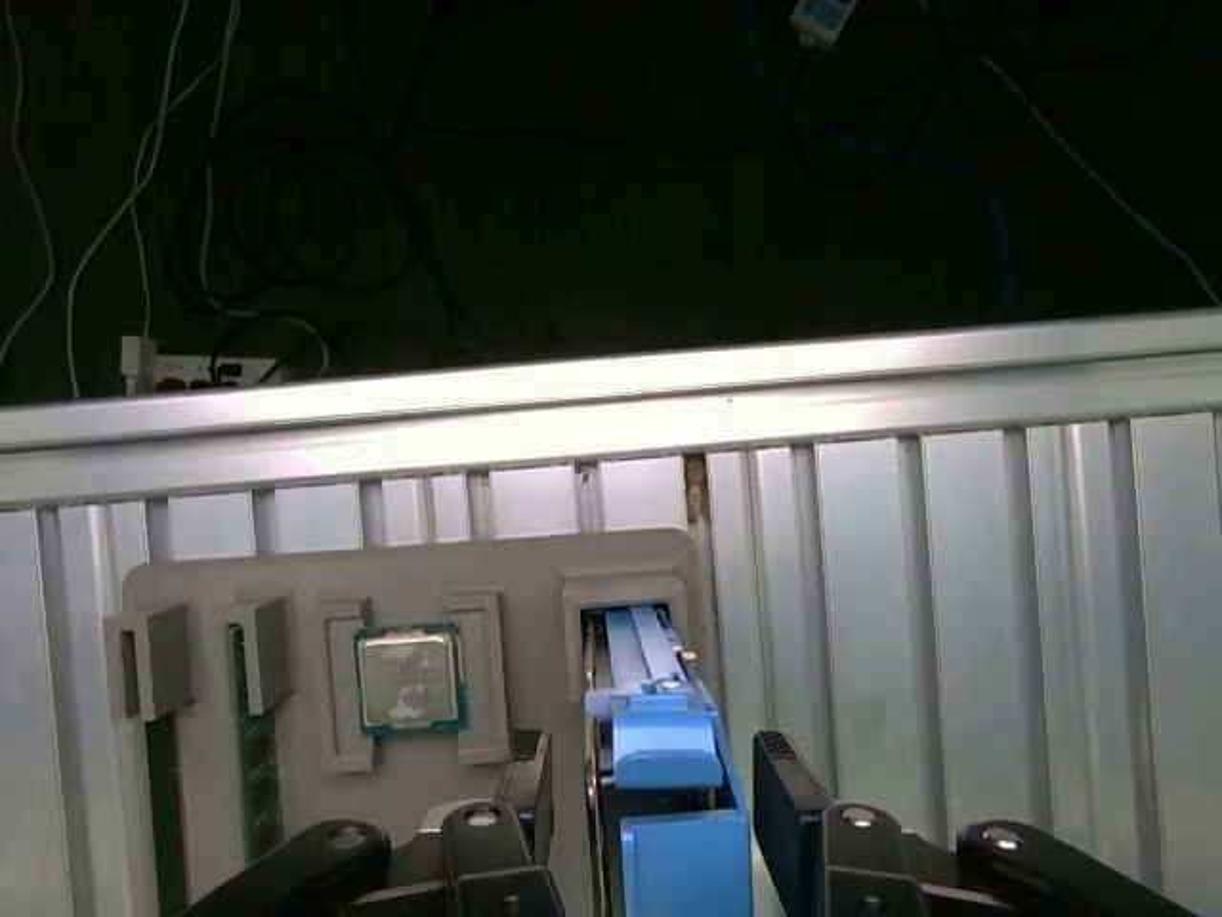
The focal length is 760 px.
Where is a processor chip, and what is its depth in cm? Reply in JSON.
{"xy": [409, 667], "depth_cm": 25.7}
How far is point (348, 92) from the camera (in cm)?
109.3
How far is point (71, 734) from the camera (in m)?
0.276
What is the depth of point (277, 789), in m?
0.265
